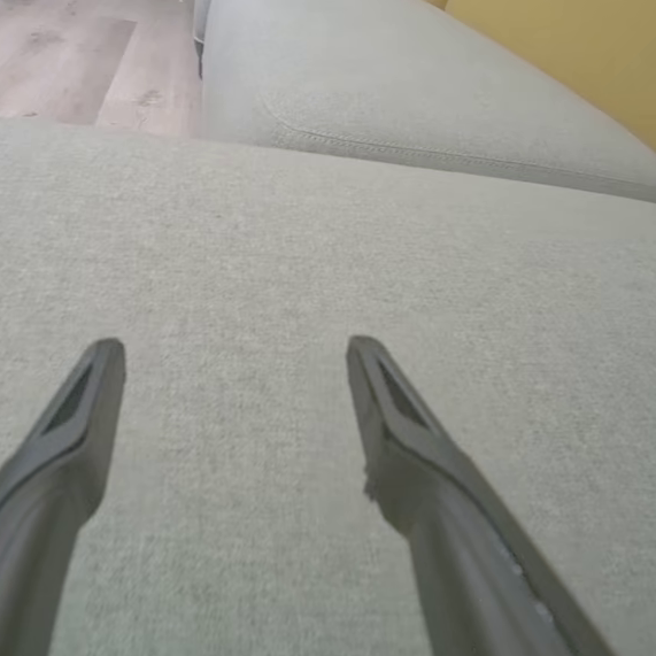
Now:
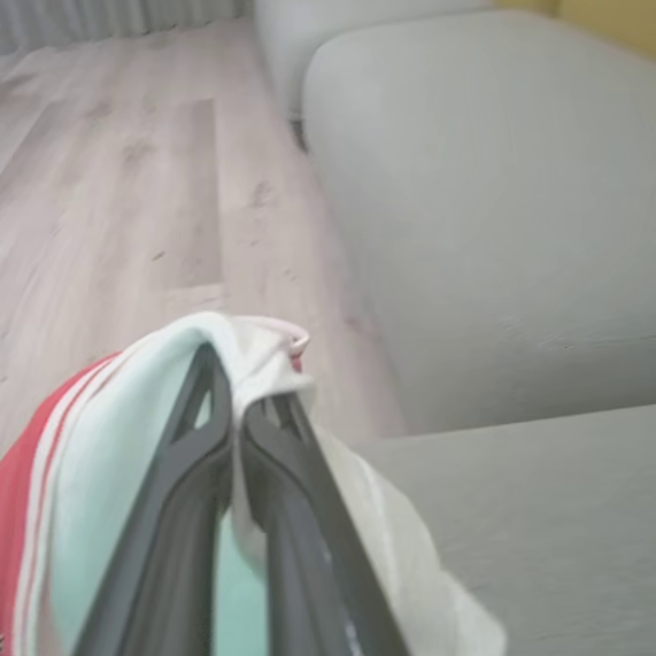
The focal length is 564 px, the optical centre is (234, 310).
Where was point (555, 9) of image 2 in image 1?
[442, 4]
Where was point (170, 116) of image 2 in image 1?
[89, 23]
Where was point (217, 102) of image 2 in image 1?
[139, 25]
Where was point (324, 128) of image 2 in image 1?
[212, 29]
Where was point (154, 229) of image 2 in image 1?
[35, 95]
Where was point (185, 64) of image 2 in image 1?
out of view
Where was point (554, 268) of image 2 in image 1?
[327, 91]
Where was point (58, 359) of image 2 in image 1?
out of view
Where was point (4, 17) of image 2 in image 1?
out of view
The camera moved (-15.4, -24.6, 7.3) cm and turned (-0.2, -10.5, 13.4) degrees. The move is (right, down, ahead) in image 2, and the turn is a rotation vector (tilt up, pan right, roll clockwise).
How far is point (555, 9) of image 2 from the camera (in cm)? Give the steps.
In image 1: (442, 4)
Lens distortion: too large to triangulate
Depth ≈ 134.7 cm
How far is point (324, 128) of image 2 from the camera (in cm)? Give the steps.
In image 1: (212, 29)
Lens distortion: small
With the camera's turn undone = (212, 29) rotated by (0.2, 10.5, -13.4) degrees = (250, 28)
Shift in y = 28 - 128 = -100 px
Pixels from centre = 28 - 310 = -282 px
Depth = (focal length × move down - pixels from centre × move ahead) / shift = (564 × (-24.6) - (-282) × 7.3) / (-100) = (-13874.4 - (-2058.6)) / (-100) = -11815.8 / (-100) = 118.2 cm
